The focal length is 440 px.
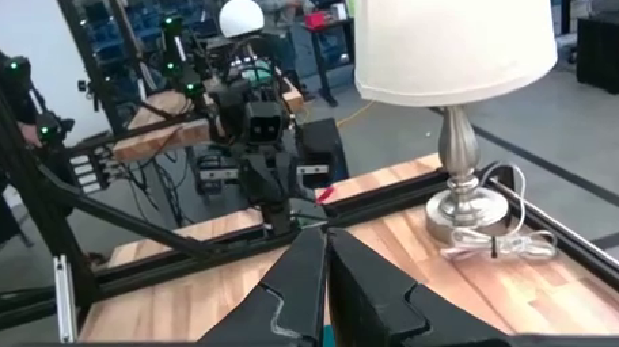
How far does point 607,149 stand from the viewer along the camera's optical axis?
8.285ft

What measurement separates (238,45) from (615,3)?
305.3 cm

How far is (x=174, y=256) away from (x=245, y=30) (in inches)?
55.17

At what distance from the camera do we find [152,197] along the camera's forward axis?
6.277 ft

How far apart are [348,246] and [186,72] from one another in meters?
1.888

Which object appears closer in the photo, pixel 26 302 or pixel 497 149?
pixel 26 302

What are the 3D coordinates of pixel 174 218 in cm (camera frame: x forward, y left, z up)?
(199.4, 61.9, -20.8)

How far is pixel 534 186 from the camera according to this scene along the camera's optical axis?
2.351 metres

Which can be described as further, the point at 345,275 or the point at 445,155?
the point at 445,155

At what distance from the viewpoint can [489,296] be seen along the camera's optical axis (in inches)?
22.57

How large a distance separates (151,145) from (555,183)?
200.1 centimetres

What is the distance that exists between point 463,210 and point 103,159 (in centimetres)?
158.3

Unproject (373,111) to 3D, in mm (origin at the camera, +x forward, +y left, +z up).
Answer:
(3956, -565, 546)

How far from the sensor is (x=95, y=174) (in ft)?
6.031

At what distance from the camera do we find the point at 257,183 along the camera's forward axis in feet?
1.780

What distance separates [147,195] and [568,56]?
145.67 inches

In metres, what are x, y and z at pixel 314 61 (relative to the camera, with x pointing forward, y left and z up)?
(4.710, -0.044, 1.185)

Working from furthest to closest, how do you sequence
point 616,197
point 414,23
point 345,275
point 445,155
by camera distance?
point 616,197 → point 445,155 → point 414,23 → point 345,275

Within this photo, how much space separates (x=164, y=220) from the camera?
6.328 ft

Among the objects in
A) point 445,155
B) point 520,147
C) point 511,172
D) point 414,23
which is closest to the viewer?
point 414,23

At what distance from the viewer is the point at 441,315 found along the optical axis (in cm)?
6.6

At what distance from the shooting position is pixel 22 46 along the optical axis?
3.096 meters

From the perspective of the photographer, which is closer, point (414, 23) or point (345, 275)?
point (345, 275)
